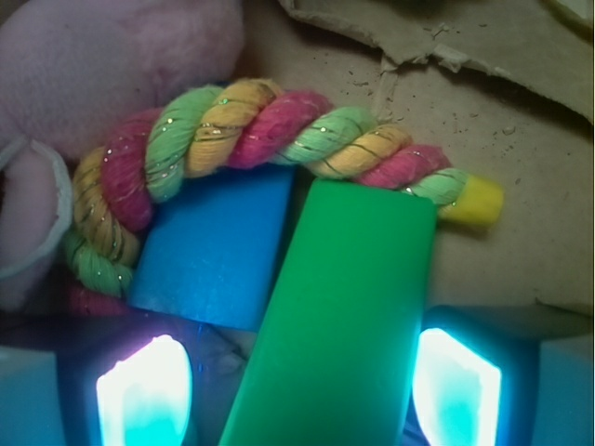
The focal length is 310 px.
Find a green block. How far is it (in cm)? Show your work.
Location: (345, 317)
Edge pixels: (266, 310), (417, 340)
Size in pixels = √((417 - 266)² + (340 - 310)²) = 154 px
Physical size ≈ 3.4 cm
Distance from the camera = focal length × physical size / size in pixels = 310 × 3.4 / 154 = 6.8 cm
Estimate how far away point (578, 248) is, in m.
0.09
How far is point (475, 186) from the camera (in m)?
0.08
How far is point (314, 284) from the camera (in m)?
0.07
